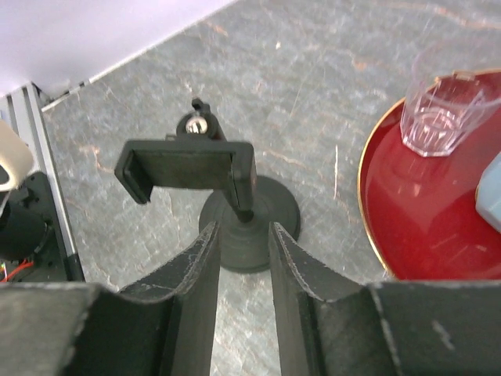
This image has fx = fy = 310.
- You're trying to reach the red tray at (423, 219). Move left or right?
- Right
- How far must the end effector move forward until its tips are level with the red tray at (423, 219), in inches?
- About 4 inches
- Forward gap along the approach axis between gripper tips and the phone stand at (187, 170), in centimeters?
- About 4 centimeters
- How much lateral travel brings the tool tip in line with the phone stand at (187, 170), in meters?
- Left by 0.03 meters
